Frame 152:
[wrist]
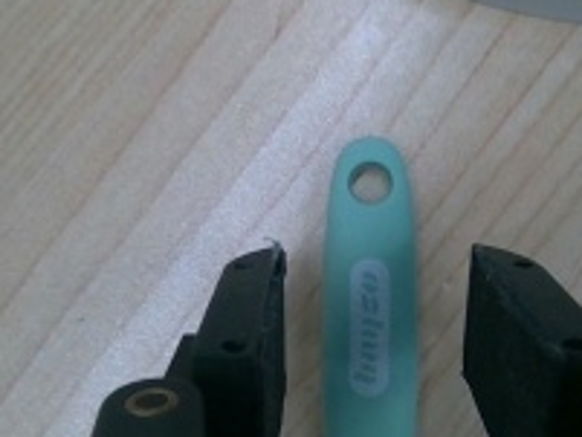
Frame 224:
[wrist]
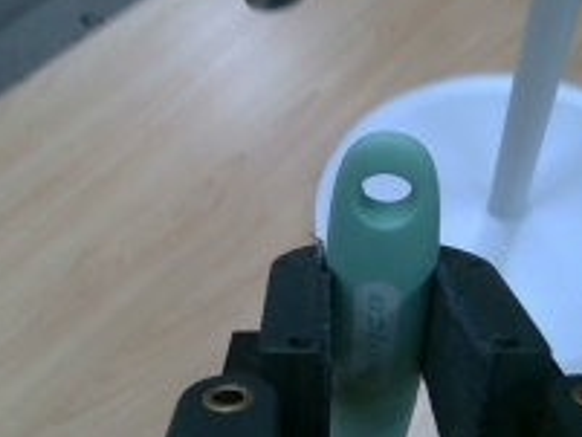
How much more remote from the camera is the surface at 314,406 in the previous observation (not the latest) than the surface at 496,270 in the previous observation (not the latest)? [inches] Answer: 1.3 inches.
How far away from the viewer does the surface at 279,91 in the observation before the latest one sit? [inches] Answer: 5.0 inches.
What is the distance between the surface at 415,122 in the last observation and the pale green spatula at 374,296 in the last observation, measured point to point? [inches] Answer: 12.1 inches.
